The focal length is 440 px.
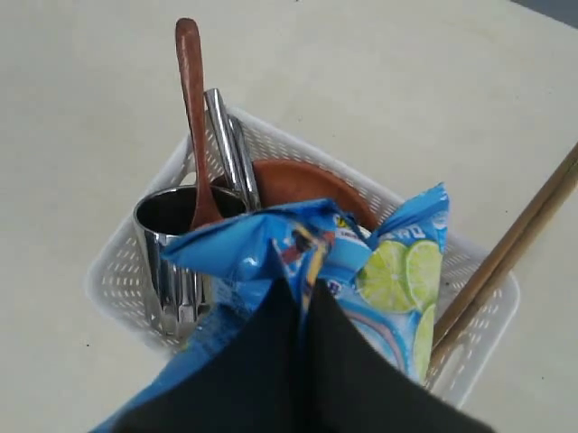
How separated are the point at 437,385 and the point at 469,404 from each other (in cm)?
6.6

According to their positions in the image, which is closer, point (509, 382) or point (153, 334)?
point (153, 334)

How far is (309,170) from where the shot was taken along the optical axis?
0.919 feet

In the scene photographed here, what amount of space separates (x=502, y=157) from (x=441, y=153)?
4.5cm

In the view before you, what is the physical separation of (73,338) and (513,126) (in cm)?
37.8

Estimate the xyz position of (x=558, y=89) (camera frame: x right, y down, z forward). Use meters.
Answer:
(0.208, -0.085, 0.346)

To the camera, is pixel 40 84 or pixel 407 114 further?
pixel 40 84

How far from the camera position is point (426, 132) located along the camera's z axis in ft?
1.15

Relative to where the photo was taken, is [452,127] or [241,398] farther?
[452,127]

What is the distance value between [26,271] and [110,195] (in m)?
0.09

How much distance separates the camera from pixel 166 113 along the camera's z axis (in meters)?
0.38

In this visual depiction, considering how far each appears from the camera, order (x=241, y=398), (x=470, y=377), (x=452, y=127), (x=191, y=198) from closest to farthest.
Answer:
(x=241, y=398), (x=470, y=377), (x=191, y=198), (x=452, y=127)

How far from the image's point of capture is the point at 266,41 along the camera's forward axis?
15.07 inches

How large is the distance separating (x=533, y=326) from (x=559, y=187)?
0.462 feet

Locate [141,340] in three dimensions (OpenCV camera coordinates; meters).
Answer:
(-0.083, 0.080, 0.254)

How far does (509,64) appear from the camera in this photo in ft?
1.16

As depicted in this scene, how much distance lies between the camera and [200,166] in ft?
0.91

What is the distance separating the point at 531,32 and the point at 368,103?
0.14 meters

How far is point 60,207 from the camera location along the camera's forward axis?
0.38 metres

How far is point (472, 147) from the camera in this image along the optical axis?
344 millimetres

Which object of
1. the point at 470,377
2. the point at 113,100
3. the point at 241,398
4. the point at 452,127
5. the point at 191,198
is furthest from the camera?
the point at 113,100

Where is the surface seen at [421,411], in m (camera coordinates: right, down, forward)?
(0.018, 0.028, 0.060)

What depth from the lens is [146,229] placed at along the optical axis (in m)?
0.24
